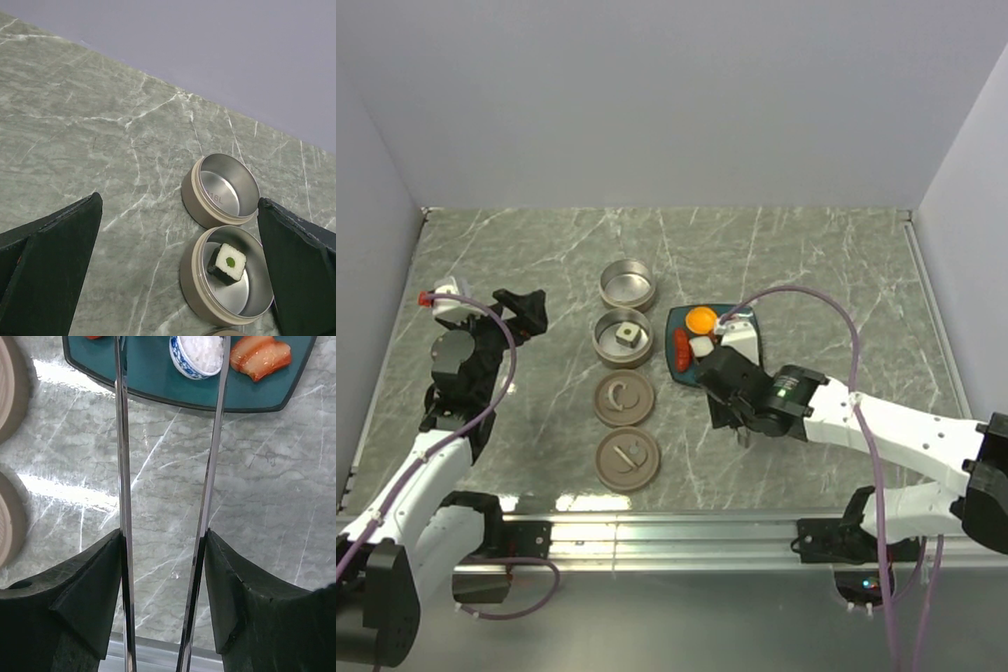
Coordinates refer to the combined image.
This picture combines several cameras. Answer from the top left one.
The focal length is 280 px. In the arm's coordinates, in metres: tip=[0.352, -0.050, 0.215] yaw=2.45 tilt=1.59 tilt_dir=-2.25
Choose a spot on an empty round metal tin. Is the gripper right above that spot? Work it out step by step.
Empty round metal tin: at (222, 189)
Spot straight below the gripper: (90, 296)
Gap right in the image ≈ 0.164 m
Gap up in the image ≈ 0.188 m
Image right, in the arm's axes = (cos(yaw), sin(yaw)) = (cos(2.45), sin(2.45)) = (-0.770, 0.638)
Image up, in the arm's axes = (-sin(yaw), cos(yaw)) = (-0.638, -0.770)
Move = gap right · image right + gap up · image up = 0.164 · (-0.770, 0.638) + 0.188 · (-0.638, -0.770) = (-0.246, -0.040) m
Goal = tip + move = (0.352, -0.050) + (-0.246, -0.040) = (0.106, -0.090) m
Length of the move = √((-0.246)² + (-0.040)²) = 0.249 m
Lined up (within 0.02 m)? 0.249 ≥ 0.02, so no
